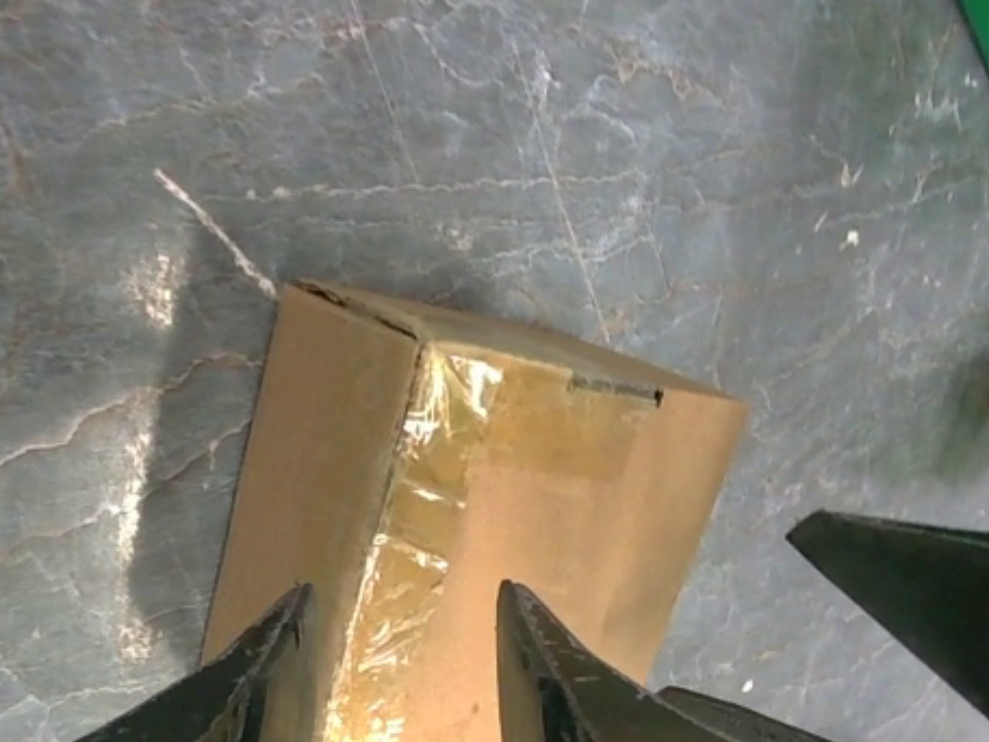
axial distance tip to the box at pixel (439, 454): 2.8 centimeters.
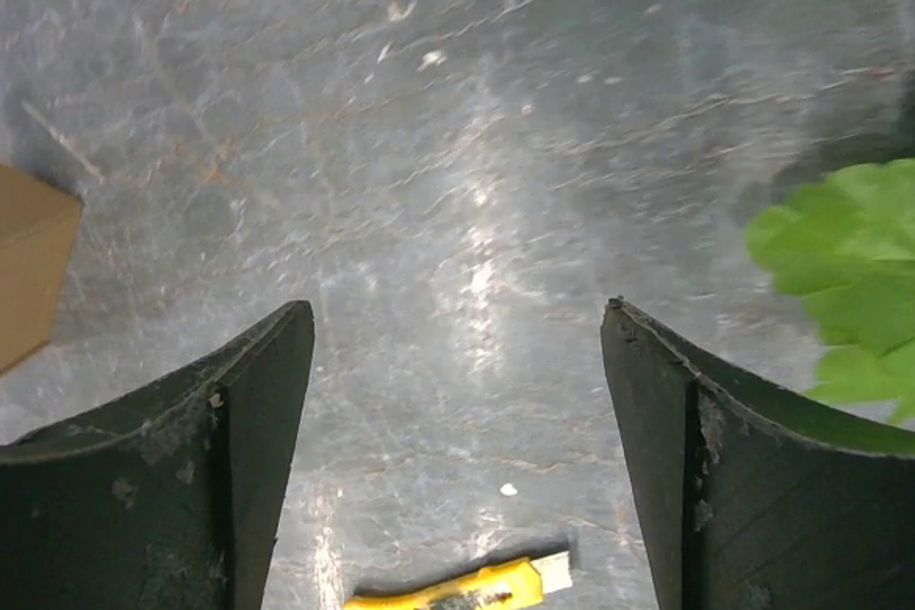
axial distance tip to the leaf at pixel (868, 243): 3.8 centimeters.
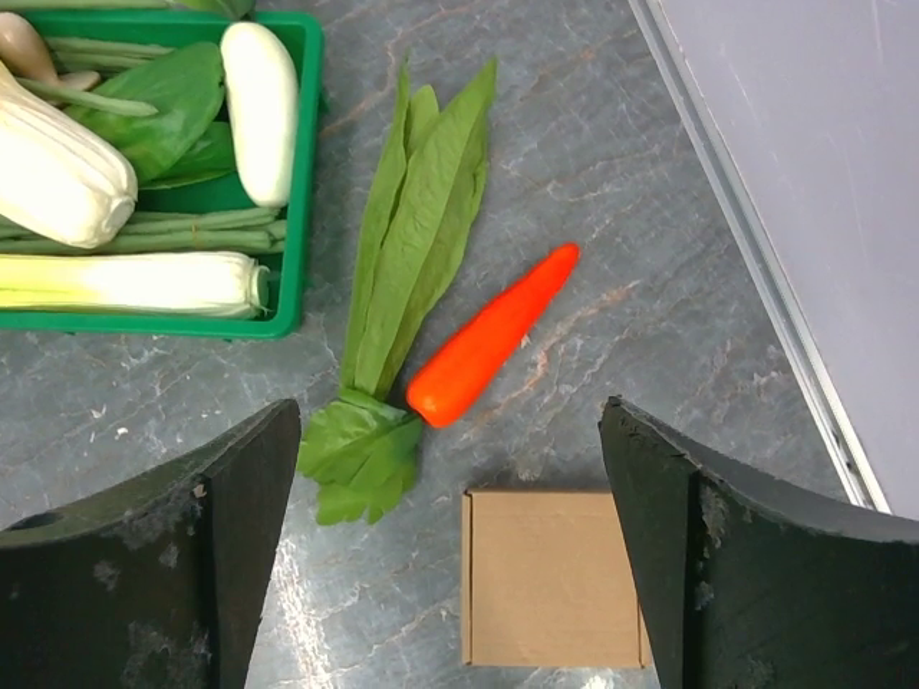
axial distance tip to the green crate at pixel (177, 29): 36.8 centimeters.
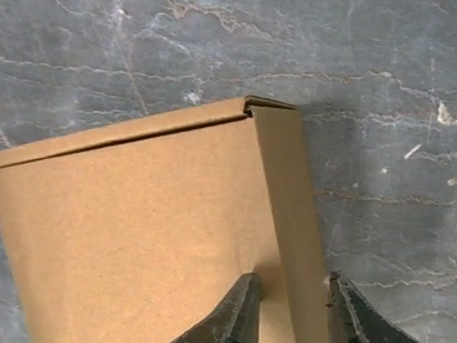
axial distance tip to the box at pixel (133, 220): 2.1 centimeters.
